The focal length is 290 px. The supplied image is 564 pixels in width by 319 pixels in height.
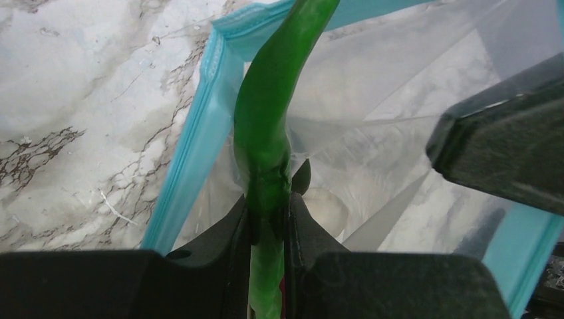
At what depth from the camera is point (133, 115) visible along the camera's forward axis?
0.25 m

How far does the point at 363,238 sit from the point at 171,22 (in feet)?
1.01

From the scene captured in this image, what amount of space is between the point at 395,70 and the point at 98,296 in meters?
0.42

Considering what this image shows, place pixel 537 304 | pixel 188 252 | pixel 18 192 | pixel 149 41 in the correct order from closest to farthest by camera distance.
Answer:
pixel 188 252
pixel 18 192
pixel 149 41
pixel 537 304

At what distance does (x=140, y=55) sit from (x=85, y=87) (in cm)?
5.3

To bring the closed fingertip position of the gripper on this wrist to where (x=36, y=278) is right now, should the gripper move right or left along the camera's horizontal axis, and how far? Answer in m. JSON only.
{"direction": "left", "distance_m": 0.020}

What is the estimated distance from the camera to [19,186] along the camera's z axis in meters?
0.21

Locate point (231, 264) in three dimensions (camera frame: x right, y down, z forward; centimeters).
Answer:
(-1.2, 2.3, 6.4)

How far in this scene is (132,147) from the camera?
0.811 feet

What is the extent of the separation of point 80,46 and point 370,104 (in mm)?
306

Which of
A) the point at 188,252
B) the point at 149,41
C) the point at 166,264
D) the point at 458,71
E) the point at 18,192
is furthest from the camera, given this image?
the point at 458,71

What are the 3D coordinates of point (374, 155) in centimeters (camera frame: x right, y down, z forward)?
(11.2, -0.9, 36.0)

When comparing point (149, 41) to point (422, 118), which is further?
point (422, 118)

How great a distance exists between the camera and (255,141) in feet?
0.28

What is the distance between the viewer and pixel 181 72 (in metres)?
0.27

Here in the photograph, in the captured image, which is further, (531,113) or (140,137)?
(140,137)

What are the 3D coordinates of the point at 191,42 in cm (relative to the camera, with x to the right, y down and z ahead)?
(-8.9, -11.6, 27.5)

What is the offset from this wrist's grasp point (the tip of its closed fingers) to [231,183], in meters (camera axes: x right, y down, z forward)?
(-0.042, 0.001, 0.121)

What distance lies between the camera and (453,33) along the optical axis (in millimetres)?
443

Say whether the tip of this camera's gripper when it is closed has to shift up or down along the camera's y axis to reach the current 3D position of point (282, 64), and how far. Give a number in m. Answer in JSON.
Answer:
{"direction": "up", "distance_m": 0.043}

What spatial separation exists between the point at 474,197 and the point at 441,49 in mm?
230

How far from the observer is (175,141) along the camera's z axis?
26.3 cm

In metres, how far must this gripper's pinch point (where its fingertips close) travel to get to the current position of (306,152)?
0.18

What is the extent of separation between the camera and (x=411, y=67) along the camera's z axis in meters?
0.40

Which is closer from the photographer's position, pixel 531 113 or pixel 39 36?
pixel 531 113

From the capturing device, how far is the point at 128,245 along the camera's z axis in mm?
241
